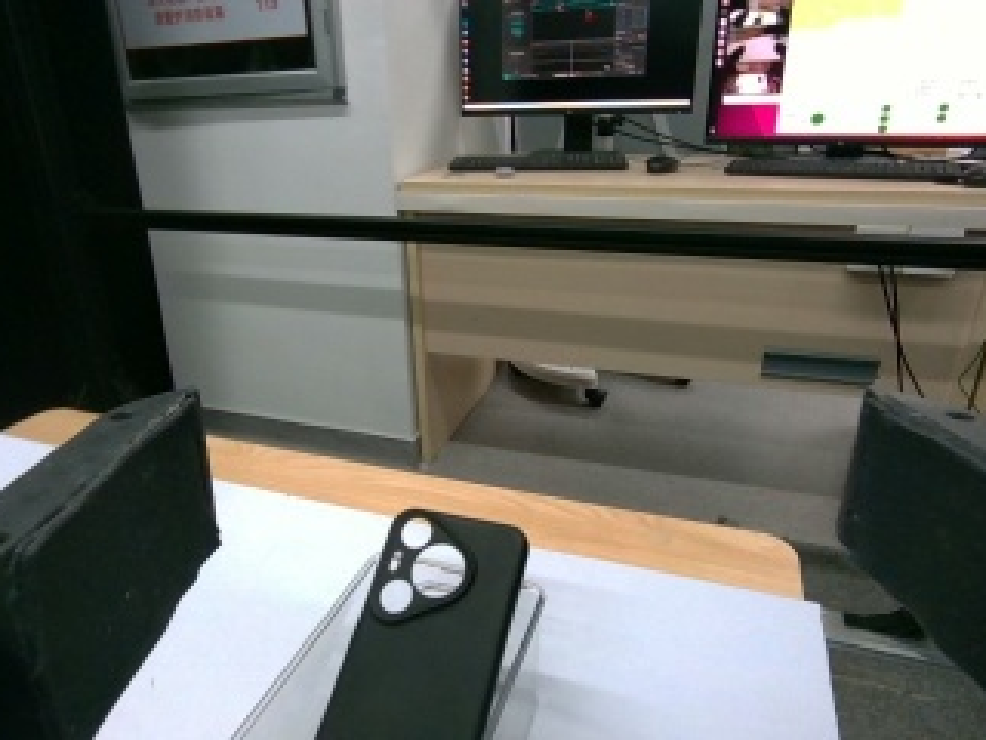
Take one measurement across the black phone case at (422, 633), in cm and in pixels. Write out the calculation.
Real size ≈ 7.2 cm
Endpoints: (363, 619), (500, 653)
Size in the image = √((500 - 363)² + (653 - 619)²) = 141 px
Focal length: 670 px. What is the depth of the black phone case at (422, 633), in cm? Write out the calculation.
Depth = focal length · real size / size in the image = 670 · 7.2 / 141 = 34.2 cm
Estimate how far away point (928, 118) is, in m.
1.396
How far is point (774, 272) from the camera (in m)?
1.334
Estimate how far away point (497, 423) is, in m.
2.034
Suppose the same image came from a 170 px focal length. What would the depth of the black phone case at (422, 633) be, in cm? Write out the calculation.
Depth = focal length · real size / size in the image = 170 · 7.2 / 141 = 8.7 cm
